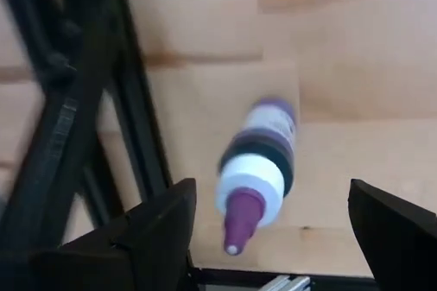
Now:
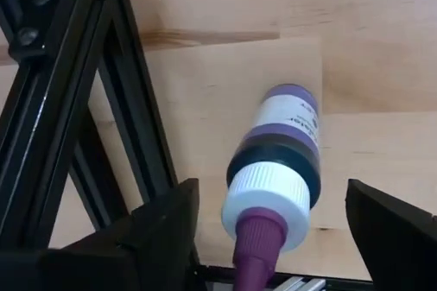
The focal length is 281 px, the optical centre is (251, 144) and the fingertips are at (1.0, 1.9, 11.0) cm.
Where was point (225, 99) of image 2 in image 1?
[217, 111]
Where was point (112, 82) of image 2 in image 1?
[120, 98]
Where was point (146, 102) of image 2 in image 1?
[148, 114]
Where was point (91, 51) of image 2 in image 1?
[106, 71]
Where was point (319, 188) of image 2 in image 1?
[292, 179]
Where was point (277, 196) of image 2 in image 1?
[258, 179]
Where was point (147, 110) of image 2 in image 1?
[149, 122]
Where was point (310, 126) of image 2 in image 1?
[287, 131]
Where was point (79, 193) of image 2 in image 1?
[85, 206]
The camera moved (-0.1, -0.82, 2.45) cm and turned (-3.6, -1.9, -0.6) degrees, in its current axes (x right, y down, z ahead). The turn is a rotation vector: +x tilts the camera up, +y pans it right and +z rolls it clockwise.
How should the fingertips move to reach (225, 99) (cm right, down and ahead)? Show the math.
Same point in image 1: (217, 111)
Lens distortion: small
With the camera's turn undone = (217, 111) rotated by (3.6, 1.9, 0.6) degrees = (227, 93)
Shift in y = 93 − 99 = -6 px, too small to triangulate
Depth by eye ≈ 17.3 cm
Right of the camera = (x − centre x) × depth / focal length = (225 − 251) × 17.3 / 281 = -1.6 cm
Down from the camera = (y − centre y) × depth / focal length = (99 − 144) × 17.3 / 281 = -2.8 cm
From the fingertips = (right, down, depth) − fingertips = (-1.6, -2.8, 17.3) − (1.0, 1.9, 11.0) = (-2.6, -4.7, 6.3) cm
Would closing now pinch that exact spot? no
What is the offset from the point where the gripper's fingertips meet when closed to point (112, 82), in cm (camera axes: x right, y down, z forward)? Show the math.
Same point in image 1: (120, 98)
Lens distortion: small
With the camera's turn undone = (120, 98) rotated by (3.6, 1.9, 0.6) degrees = (130, 79)
Shift in x = 130 − 112 = 18 px
Pixels from centre = 130 − 251 = -121 px
Depth = (focal length × move right − pixels from centre × move ahead) / shift = (281 × (-0.1) − (-121) × 2.45) / 18 = (-28.1 − (-296.45)) / 18 = 268.35 / 18 = 14.9 cm
Right of the camera = (x − centre x) × depth / focal length = (112 − 251) × 14.9 / 281 = -7.4 cm
Down from the camera = (y − centre y) × depth / focal length = (82 − 144) × 14.9 / 281 = -3.3 cm
From the fingertips = (right, down, depth) − fingertips = (-7.4, -3.3, 14.9) − (1.0, 1.9, 11.0) = (-8.4, -5.2, 3.9) cm
Would closing now pinch that exact spot? no
